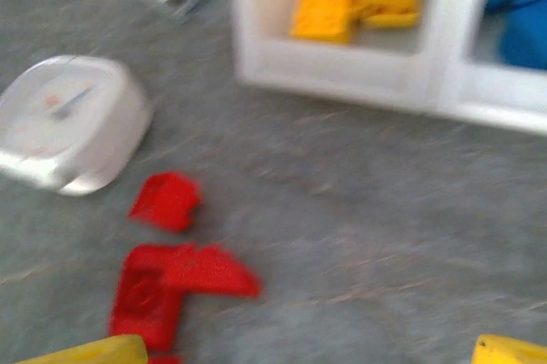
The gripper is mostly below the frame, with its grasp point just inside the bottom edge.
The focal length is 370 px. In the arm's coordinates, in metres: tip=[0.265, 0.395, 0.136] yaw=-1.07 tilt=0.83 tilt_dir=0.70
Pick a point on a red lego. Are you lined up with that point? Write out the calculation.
Red lego: at (167, 198)
Where the gripper would land if it went straight down: (356, 352)
Error right in the picture: about -0.102 m
Error up in the picture: about 0.086 m
Picture right, in the arm's axes = (cos(yaw), sin(yaw)) = (cos(-1.07), sin(-1.07)) = (0.480, -0.877)
Picture up, in the arm's axes = (-sin(yaw), cos(yaw)) = (0.877, 0.480)
Move = error right * picture right + error up * picture up = -0.102 * (0.480, -0.877) + 0.086 * (0.877, 0.480) = (0.026, 0.131) m
Target = tip + move = (0.265, 0.395) + (0.026, 0.131) = (0.291, 0.526) m
Distance to move = sqrt(0.026^2 + 0.131^2) = 0.134 m
Lined up (within 0.02 m)? 0.134 >= 0.02, so no
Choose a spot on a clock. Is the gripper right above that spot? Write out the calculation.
Clock: at (77, 112)
Where the gripper would land if it went straight down: (356, 352)
Error right in the picture: about -0.178 m
Error up in the picture: about 0.153 m
Picture right, in the arm's axes = (cos(yaw), sin(yaw)) = (cos(-1.07), sin(-1.07)) = (0.480, -0.877)
Picture up, in the arm's axes = (-sin(yaw), cos(yaw)) = (0.877, 0.480)
Move = error right * picture right + error up * picture up = -0.178 * (0.480, -0.877) + 0.153 * (0.877, 0.480) = (0.049, 0.230) m
Target = tip + move = (0.265, 0.395) + (0.049, 0.230) = (0.314, 0.625) m
Distance to move = sqrt(0.049^2 + 0.230^2) = 0.235 m
Lined up (within 0.02 m)? 0.235 >= 0.02, so no
